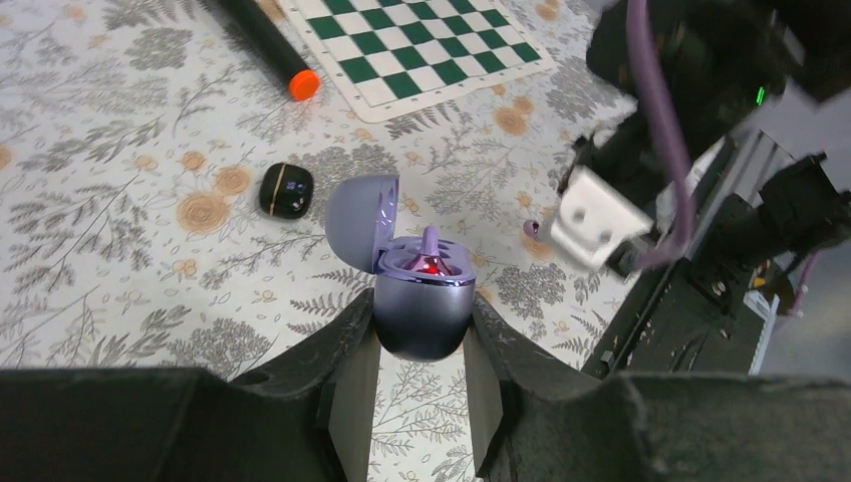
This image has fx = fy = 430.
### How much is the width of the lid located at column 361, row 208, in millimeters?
17 millimeters.

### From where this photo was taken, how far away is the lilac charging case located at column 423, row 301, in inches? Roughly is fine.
4 inches.

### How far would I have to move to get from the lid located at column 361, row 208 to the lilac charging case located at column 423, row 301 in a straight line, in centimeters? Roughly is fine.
3 centimeters.

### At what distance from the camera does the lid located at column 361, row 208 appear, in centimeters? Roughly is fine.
11 centimeters.

